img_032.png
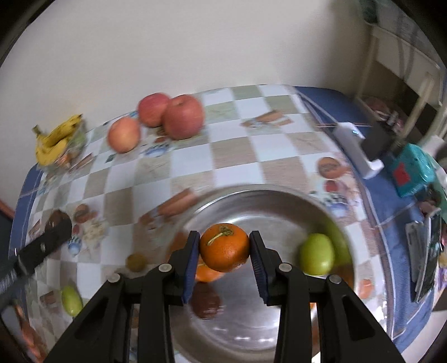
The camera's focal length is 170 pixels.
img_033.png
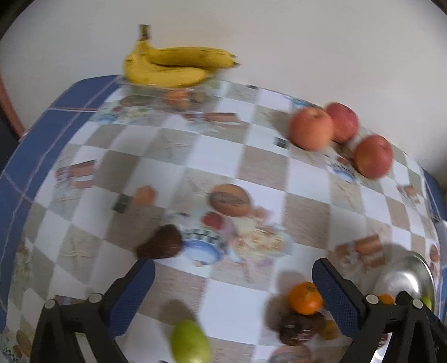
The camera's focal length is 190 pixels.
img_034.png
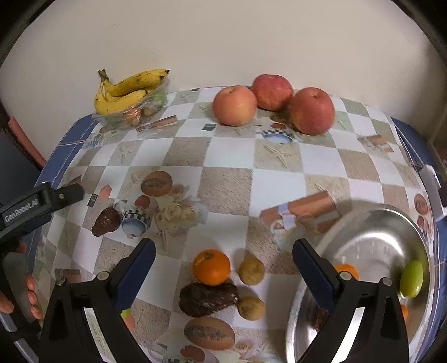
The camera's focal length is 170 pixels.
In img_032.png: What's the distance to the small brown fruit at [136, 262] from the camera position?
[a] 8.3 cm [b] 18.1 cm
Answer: b
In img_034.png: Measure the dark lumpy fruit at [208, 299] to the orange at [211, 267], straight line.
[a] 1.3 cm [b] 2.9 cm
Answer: b
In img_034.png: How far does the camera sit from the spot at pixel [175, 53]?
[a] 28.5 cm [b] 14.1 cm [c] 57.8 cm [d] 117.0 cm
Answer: a
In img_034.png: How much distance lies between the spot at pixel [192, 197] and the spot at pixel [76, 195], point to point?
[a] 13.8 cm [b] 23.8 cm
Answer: a
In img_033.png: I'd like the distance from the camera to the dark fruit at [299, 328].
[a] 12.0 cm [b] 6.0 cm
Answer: a
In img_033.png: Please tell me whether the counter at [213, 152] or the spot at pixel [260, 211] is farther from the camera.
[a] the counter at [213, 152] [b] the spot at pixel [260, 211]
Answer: a
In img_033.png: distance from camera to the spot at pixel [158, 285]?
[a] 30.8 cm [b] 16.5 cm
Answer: b
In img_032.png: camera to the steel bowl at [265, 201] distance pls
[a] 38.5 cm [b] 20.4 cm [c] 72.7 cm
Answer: b
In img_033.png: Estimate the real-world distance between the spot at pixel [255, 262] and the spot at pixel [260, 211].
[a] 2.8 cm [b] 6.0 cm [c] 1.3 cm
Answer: b
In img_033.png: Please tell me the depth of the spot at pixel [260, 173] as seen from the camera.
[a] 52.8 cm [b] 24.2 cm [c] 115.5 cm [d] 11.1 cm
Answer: b
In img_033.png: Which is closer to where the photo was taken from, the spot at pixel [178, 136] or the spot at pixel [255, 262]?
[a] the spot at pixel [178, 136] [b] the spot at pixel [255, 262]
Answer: b
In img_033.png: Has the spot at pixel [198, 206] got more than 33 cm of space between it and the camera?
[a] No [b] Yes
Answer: a
